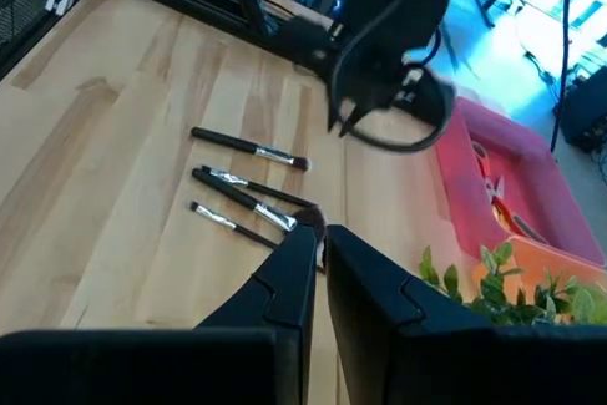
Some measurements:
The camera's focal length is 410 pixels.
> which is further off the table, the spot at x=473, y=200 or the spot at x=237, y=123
spot at x=473, y=200
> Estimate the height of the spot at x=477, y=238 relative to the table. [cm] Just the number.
2.8
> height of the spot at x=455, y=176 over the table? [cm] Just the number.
2.4
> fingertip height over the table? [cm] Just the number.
24.1
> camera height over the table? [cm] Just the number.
32.3
